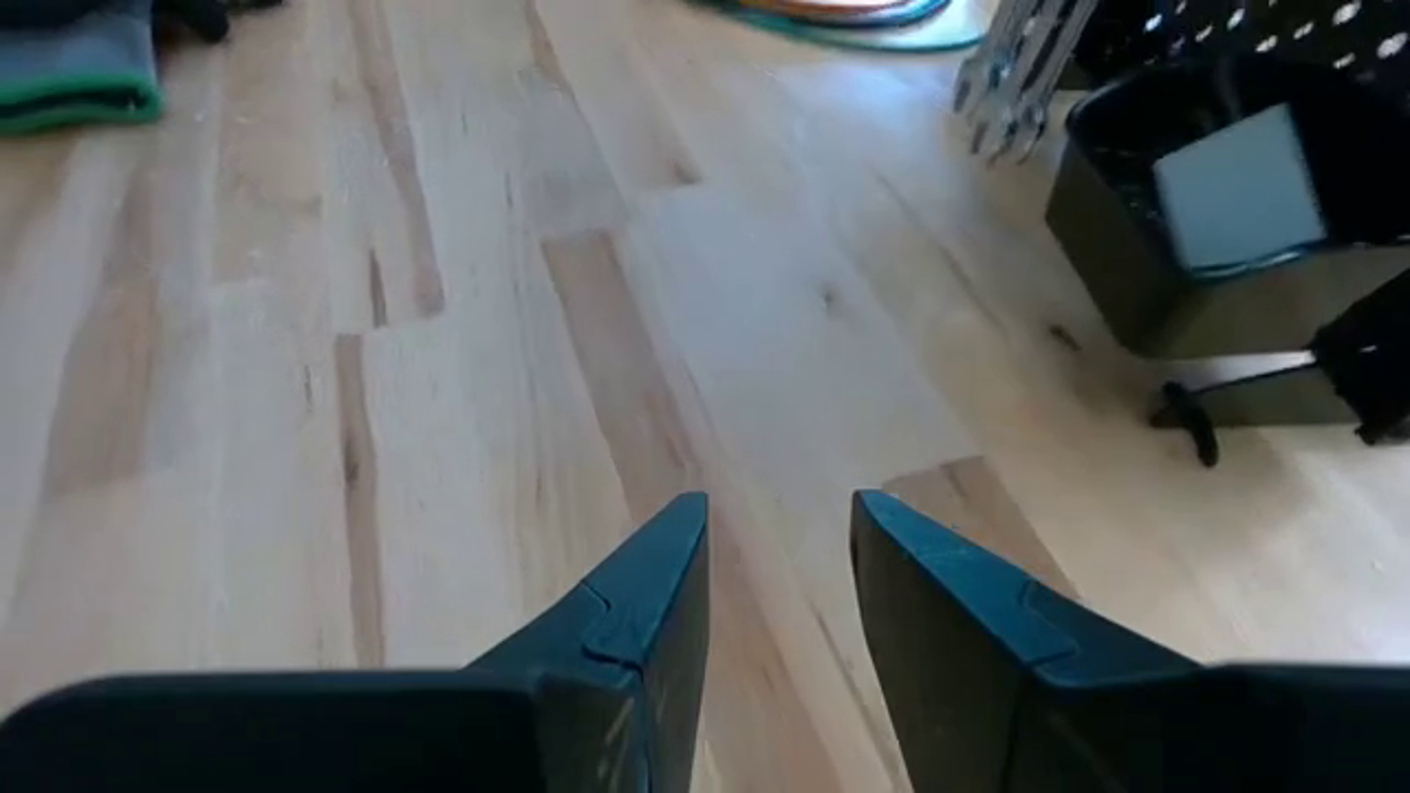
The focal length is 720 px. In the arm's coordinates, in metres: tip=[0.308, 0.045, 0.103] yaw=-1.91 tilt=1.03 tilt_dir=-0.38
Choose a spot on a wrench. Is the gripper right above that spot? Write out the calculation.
Wrench: at (1001, 45)
Going straight down, the gripper lands at: (730, 721)
Gap right in the picture ≈ 0.114 m
Gap up in the picture ≈ 0.256 m
Picture right, in the arm's axes = (cos(yaw), sin(yaw)) = (cos(-1.91), sin(-1.91)) = (-0.333, -0.943)
Picture up, in the arm's axes = (-sin(yaw), cos(yaw)) = (0.943, -0.333)
Move = gap right × picture right + gap up × picture up = 0.114 × (-0.333, -0.943) + 0.256 × (0.943, -0.333) = (0.203, -0.193) m
Goal = tip + move = (0.308, 0.045) + (0.203, -0.193) = (0.511, -0.148) m
Distance to move = √(0.203² + (-0.193)²) = 0.280 m
Lined up (within 0.02 m)? 0.280 ≥ 0.02, so no
